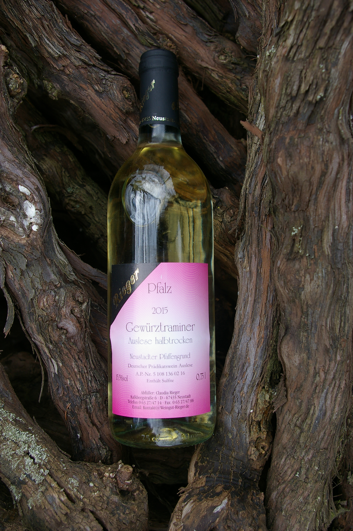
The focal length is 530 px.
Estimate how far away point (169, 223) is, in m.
0.350
